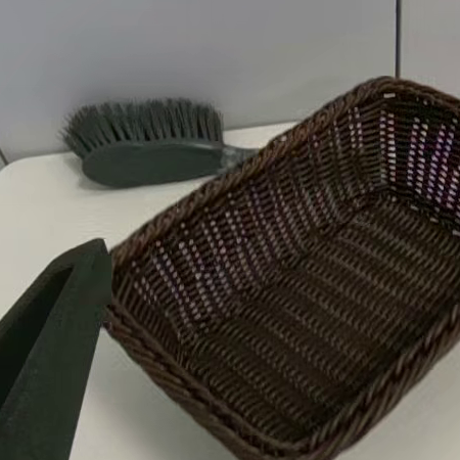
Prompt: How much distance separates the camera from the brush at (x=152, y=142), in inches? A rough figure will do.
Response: approx. 23 in

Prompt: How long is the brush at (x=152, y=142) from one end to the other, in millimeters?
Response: approx. 150 mm

